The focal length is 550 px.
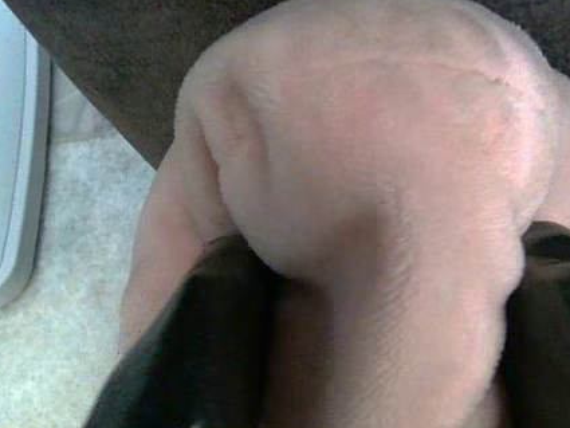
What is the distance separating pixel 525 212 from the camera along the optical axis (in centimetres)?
7.0

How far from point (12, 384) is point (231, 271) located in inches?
12.53

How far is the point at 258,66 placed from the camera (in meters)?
0.073

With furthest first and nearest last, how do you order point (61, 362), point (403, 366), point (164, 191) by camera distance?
point (61, 362)
point (164, 191)
point (403, 366)

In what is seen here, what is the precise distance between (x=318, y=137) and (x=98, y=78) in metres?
0.089

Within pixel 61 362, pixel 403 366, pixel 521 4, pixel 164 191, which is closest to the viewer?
pixel 403 366

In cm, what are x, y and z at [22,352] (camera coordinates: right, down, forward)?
(-15.6, 8.2, 33.7)

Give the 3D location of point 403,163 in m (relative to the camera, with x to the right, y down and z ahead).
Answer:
(0.014, -0.006, 0.063)

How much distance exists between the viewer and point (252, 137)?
7.3 cm

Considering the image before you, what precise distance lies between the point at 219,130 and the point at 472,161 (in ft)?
0.115

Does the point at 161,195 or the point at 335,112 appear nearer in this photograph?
the point at 335,112

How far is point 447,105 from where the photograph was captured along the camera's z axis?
66mm

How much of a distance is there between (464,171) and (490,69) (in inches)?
0.66

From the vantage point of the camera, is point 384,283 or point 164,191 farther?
point 164,191

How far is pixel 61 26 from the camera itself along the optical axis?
0.119 m

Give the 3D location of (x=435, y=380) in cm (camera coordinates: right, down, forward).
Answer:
(1.7, 1.9, 6.1)

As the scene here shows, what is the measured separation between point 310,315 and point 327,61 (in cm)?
3.3

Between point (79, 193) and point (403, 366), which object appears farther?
point (79, 193)

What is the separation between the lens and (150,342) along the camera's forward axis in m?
0.063

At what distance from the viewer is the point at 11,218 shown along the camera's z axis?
1.116 feet

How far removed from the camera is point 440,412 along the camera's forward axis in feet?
0.201

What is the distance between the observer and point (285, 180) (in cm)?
7.0
